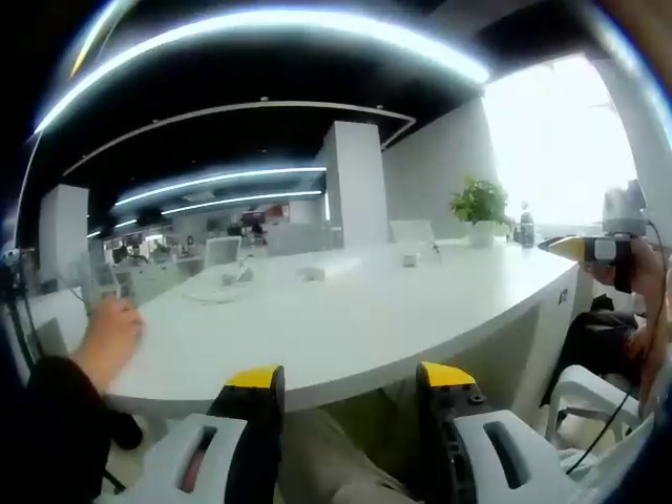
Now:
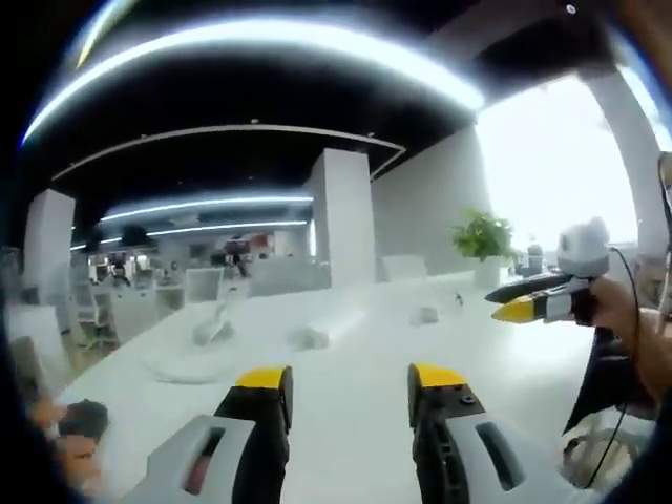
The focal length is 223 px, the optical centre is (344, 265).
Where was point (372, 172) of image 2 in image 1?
[383, 142]
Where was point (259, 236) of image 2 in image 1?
[275, 207]
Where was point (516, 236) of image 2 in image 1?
[510, 205]
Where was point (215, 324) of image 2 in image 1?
[237, 272]
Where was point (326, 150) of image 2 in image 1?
[336, 123]
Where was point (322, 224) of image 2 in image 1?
[335, 192]
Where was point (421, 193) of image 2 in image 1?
[431, 163]
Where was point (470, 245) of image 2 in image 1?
[465, 210]
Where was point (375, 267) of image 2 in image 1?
[387, 231]
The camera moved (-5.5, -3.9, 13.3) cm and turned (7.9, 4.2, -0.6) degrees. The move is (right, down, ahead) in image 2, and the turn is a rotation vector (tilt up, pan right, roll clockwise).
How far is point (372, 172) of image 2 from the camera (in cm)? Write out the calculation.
Same point in image 1: (383, 142)
Lens distortion: too large to triangulate
Depth ≈ 375.1 cm
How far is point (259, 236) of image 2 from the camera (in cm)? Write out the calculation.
Same point in image 1: (275, 207)
Lens distortion: small
With the camera's turn undone = (275, 207) rotated by (-7.9, -4.2, 0.6) degrees = (259, 237)
Disparity in y = 237 - 236 = 1 px, too small to triangulate
Depth ≈ 440.9 cm
